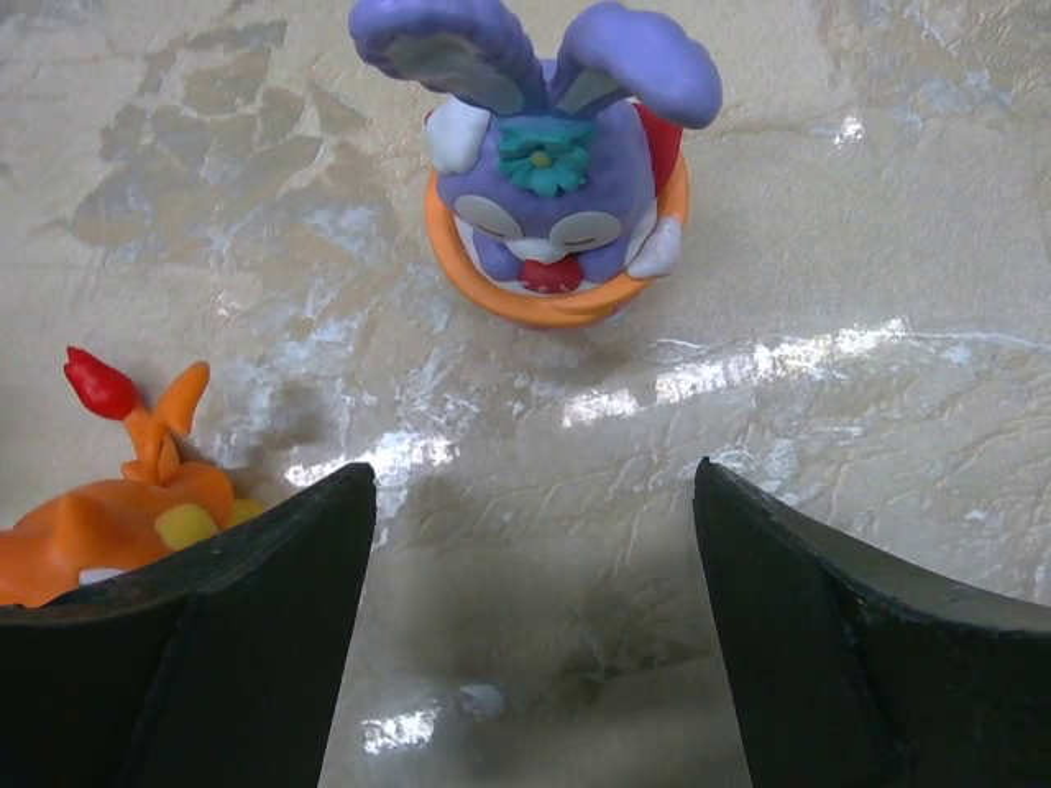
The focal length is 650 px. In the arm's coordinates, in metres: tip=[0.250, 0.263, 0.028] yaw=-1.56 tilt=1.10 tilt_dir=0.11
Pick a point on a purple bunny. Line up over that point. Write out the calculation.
Purple bunny: pixel (537, 143)
Where the gripper would land: (543, 487)
Error right in the picture ≈ 0.014 m
Error up in the picture ≈ 0.040 m
Picture right, in the arm's axes = (cos(yaw), sin(yaw)) = (cos(-1.56), sin(-1.56)) = (0.011, -1.000)
Picture up, in the arm's axes = (-sin(yaw), cos(yaw)) = (1.000, 0.011)
Move = error right × picture right + error up × picture up = 0.014 × (0.011, -1.000) + 0.040 × (1.000, 0.011) = (0.040, -0.014) m
Goal = tip + move = (0.250, 0.263) + (0.040, -0.014) = (0.290, 0.249) m
Length of the move = √(0.040² + (-0.014)²) = 0.042 m
Lined up before moving (within 0.02 m)? 0.042 ≥ 0.02, so no
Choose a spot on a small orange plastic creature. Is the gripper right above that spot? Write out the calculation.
Small orange plastic creature: pixel (110, 526)
Where the gripper would land: (543, 487)
Error right in the picture ≈ -0.071 m
Error up in the picture ≈ -0.012 m
Picture right, in the arm's axes = (cos(yaw), sin(yaw)) = (cos(-1.56), sin(-1.56)) = (0.011, -1.000)
Picture up, in the arm's axes = (-sin(yaw), cos(yaw)) = (1.000, 0.011)
Move = error right × picture right + error up × picture up = -0.071 × (0.011, -1.000) + (-0.012) × (1.000, 0.011) = (-0.013, 0.071) m
Goal = tip + move = (0.250, 0.263) + (-0.013, 0.071) = (0.237, 0.334) m
Length of the move = √((-0.013)² + 0.071²) = 0.072 m
Lined up (within 0.02 m)? 0.072 ≥ 0.02, so no
